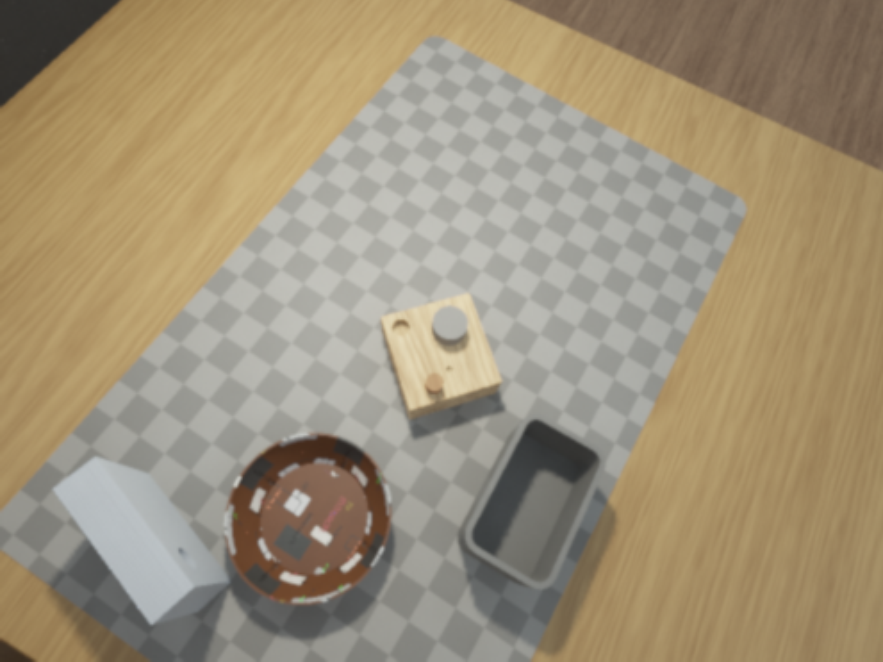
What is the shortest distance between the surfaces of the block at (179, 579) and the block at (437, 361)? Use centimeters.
20
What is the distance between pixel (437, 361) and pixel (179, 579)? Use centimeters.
26
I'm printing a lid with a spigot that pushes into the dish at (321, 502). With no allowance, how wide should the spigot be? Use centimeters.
13
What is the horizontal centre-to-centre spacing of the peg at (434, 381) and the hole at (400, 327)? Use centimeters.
6
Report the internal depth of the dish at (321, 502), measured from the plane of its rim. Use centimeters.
3
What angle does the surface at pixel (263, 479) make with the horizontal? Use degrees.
59
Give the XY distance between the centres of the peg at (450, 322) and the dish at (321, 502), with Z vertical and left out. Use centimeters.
20
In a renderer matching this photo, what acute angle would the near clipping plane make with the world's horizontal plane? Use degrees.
21
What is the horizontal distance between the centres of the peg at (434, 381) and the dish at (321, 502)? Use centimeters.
15
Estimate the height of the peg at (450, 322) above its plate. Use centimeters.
2
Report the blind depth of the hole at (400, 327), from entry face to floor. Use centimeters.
1
